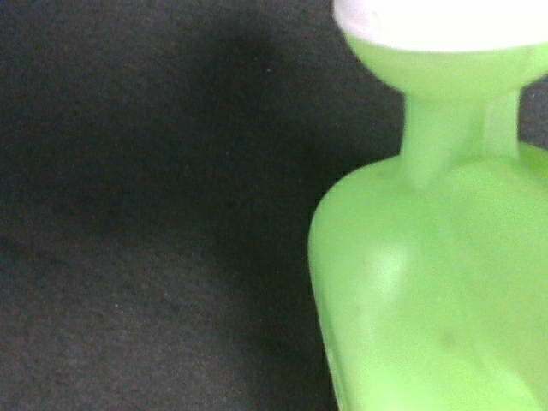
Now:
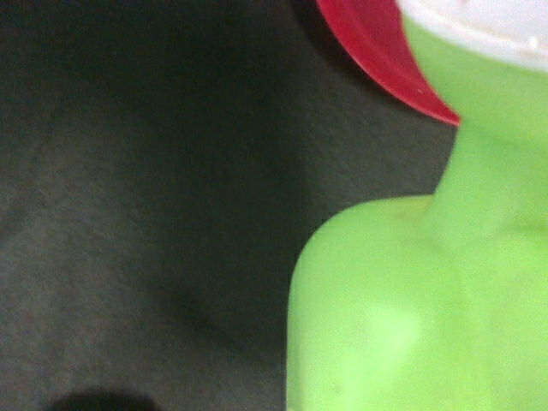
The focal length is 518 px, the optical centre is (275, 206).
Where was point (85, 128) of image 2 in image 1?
out of view
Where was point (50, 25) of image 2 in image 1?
out of view
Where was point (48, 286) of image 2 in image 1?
out of view
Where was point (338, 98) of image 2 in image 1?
out of view
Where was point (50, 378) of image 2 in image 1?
out of view
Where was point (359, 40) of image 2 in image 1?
out of view
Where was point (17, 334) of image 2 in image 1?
out of view
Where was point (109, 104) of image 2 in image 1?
out of view
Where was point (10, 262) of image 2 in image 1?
out of view
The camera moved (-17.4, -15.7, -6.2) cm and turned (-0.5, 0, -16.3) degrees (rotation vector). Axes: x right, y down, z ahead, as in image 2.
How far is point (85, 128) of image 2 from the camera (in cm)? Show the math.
In image 1: out of view, so can't triangulate
Depth ≈ 23.8 cm
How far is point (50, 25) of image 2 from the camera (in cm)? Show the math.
In image 1: out of view, so can't triangulate
Depth ≈ 23.9 cm
